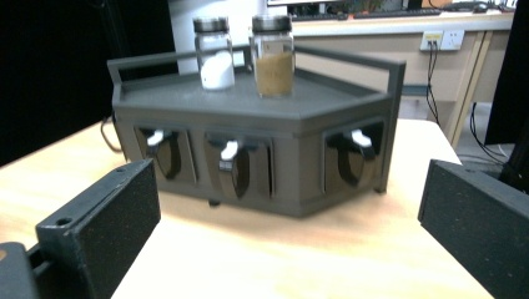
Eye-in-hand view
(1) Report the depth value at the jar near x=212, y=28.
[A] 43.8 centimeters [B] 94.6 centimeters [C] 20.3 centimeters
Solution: [A] 43.8 centimeters
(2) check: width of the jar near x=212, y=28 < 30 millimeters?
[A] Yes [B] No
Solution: [B] No
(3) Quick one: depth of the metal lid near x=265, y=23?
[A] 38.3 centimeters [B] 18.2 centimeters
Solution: [A] 38.3 centimeters
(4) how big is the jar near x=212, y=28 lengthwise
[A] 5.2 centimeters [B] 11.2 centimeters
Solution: [B] 11.2 centimeters
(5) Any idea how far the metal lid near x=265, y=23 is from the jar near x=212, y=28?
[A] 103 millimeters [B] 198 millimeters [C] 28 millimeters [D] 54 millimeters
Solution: [A] 103 millimeters
